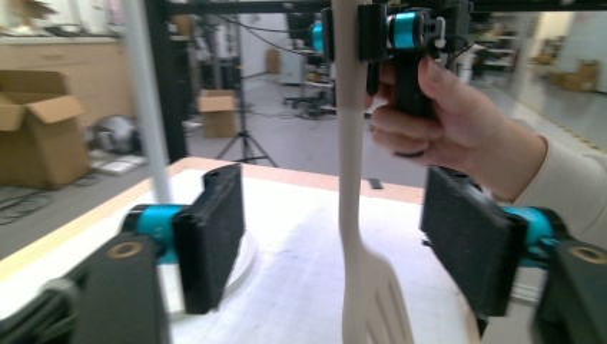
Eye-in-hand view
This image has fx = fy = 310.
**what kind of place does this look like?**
it looks like a lab or workshop with a grey floor and cardboard boxes around.

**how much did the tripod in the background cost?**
i can't tell what it cost from a photo.

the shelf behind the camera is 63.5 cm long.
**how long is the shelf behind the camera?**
it's 63.5 cm long.

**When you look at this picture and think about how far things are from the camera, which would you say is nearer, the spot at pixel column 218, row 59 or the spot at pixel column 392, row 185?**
Going with the spot at pixel column 392, row 185.

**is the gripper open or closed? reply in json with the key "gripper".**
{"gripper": "open"}

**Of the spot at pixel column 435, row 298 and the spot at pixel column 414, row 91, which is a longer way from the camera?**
I'd go with the spot at pixel column 435, row 298.

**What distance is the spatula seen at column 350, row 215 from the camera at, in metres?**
Maybe 0.17 meters.

